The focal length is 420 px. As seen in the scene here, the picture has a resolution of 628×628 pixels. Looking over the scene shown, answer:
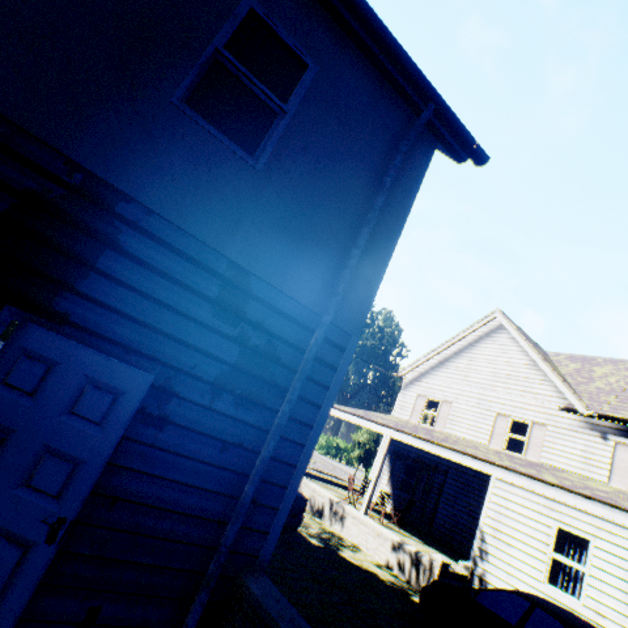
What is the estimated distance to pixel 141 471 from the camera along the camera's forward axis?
13.1 ft

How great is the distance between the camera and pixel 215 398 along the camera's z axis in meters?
4.31

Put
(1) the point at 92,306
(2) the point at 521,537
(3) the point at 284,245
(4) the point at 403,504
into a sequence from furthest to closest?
(4) the point at 403,504 → (2) the point at 521,537 → (3) the point at 284,245 → (1) the point at 92,306

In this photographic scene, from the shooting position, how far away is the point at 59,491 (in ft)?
10.5

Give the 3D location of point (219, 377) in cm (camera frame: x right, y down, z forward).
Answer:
(-92, 61, 432)

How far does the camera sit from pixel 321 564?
10538 mm

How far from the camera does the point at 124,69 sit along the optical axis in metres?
3.74

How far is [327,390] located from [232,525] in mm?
1656

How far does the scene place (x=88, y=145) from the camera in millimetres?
3628

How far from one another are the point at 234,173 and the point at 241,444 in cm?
278

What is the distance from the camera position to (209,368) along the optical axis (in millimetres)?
4267

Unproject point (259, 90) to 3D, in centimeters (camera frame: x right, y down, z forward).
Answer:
(-58, -243, 446)

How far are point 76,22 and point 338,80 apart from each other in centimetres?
272

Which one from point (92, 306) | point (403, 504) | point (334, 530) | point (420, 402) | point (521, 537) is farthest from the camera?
point (420, 402)

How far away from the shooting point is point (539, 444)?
1712 cm

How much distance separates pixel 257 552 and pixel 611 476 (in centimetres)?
1557

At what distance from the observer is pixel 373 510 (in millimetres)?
19294

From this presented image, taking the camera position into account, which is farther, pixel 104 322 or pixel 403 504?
pixel 403 504

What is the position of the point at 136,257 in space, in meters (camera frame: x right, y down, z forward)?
(-1.56, -0.52, 3.87)

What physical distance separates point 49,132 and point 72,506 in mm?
2839

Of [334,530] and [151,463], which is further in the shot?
[334,530]

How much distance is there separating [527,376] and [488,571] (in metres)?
9.53

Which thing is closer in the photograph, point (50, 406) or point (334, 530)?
point (50, 406)
